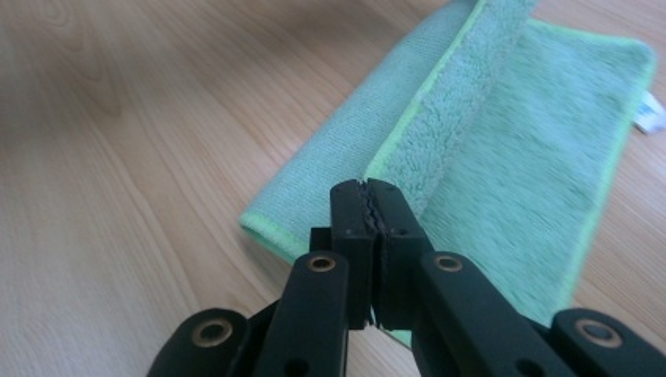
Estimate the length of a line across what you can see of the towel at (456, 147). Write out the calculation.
Physical size ≈ 15.1 cm
Edges: (341, 105), (604, 201)
Apparent size = √((604 - 341)² + (201 - 105)²) = 280 px
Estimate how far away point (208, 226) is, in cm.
17.1
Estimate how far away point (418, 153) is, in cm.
15.8
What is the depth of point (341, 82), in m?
0.225
